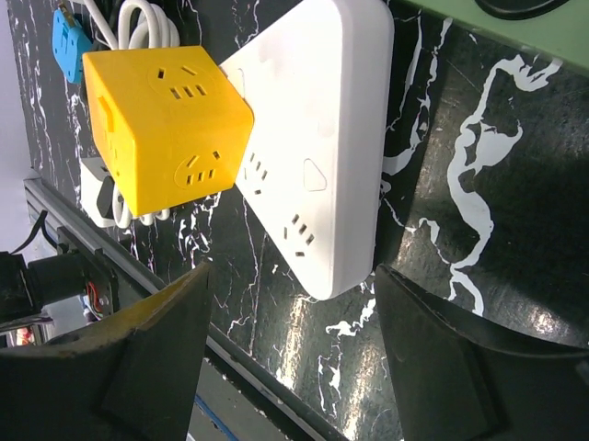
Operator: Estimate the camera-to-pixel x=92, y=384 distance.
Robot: Looks like 6.1 cm.
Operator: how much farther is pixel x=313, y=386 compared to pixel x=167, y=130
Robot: It's 9.7 cm farther away.
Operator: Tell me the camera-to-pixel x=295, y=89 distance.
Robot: Estimated at 14.8 cm.
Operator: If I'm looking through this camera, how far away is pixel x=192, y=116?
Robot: 15.9 cm.
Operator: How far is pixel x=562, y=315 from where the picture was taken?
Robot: Maybe 14.0 cm.
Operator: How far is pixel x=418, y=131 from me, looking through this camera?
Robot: 16.4 cm, roughly.
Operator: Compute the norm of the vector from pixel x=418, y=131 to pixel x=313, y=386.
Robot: Around 18.1 cm.
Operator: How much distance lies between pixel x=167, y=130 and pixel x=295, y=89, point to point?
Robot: That's roughly 5.6 cm.
